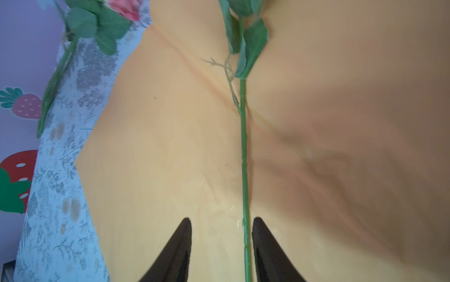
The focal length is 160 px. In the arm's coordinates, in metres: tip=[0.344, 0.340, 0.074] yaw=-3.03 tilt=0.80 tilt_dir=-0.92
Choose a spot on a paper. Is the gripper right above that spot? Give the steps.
Paper: at (349, 101)
Where the gripper would land: (248, 208)
Gap right in the picture ~ 0.082 m
Gap up in the picture ~ 0.078 m
Picture right, in the arm's axes = (cos(yaw), sin(yaw)) = (cos(-3.03), sin(-3.03)) = (-0.994, -0.111)
Picture up, in the arm's axes = (-sin(yaw), cos(yaw)) = (0.111, -0.994)
Move = gap right * picture right + gap up * picture up = 0.082 * (-0.994, -0.111) + 0.078 * (0.111, -0.994) = (-0.073, -0.087) m
New position = tip + move = (0.344, 0.340) + (-0.073, -0.087) = (0.271, 0.253) m
Length of the move = sqrt((-0.073)**2 + (-0.087)**2) = 0.114 m
Lined up (within 0.02 m)? 0.114 >= 0.02, so no
